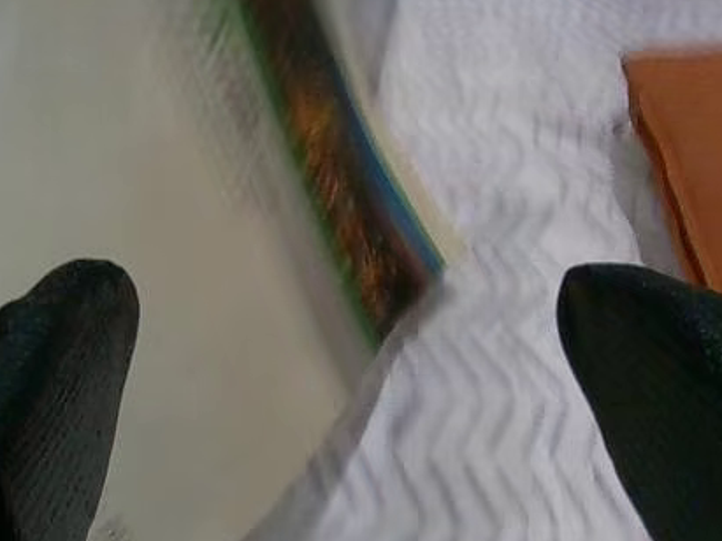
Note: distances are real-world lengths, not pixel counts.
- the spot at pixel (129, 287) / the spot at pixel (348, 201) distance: 20.7 cm
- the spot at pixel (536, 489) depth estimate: 32.2 cm
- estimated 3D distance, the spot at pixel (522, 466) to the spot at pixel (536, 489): 1.1 cm
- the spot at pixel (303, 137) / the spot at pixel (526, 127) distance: 27.2 cm
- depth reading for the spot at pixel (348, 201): 30.4 cm
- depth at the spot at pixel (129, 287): 10.2 cm
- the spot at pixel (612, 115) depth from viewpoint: 52.5 cm
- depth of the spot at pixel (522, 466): 32.9 cm
